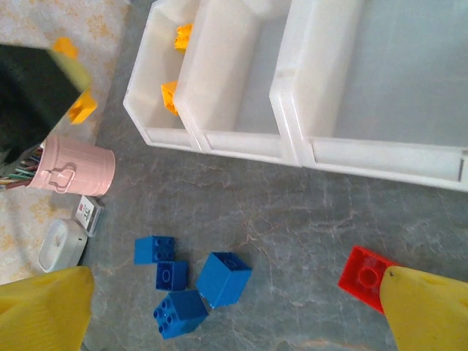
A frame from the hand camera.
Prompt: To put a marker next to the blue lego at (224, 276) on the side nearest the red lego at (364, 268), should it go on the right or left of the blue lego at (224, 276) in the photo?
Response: right

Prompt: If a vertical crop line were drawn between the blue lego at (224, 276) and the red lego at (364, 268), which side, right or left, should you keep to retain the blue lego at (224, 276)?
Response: left

